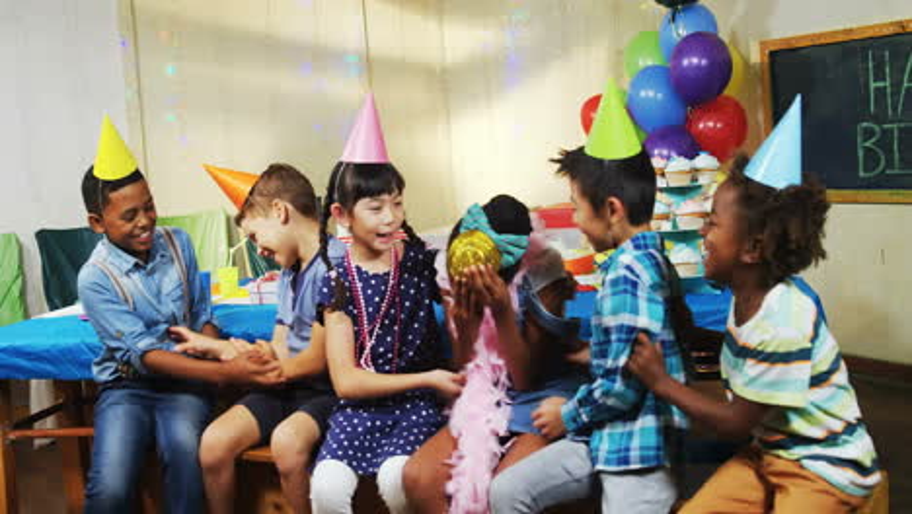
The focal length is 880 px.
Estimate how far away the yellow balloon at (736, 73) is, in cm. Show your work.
Edges: (738, 48), (734, 96)
Physical span ≈ 22.1 cm
Apparent span = sqrt((738 - 734)^2 + (96 - 48)^2) = 48 px
Depth = focal length * physical span / apparent span = 880 * 22.1 / 48 = 405.2 cm
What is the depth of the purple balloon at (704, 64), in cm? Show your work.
Edges: (698, 31), (698, 105)
Physical span ≈ 29.3 cm
Apparent span = 105 - 31 = 74 px
Depth = focal length * physical span / apparent span = 880 * 29.3 / 74 = 348.4 cm
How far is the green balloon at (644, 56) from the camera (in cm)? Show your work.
Edges: (623, 64), (661, 49)
Physical span ≈ 18.5 cm
Apparent span = sqrt((661 - 623)^2 + (64 - 49)^2) = 41 px
Depth = focal length * physical span / apparent span = 880 * 18.5 / 41 = 397.1 cm
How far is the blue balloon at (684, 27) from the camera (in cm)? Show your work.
Edges: (659, 46), (715, 16)
Physical span ≈ 26.8 cm
Apparent span = sqrt((715 - 659)^2 + (46 - 16)^2) = 64 px
Depth = focal length * physical span / apparent span = 880 * 26.8 / 64 = 368.5 cm
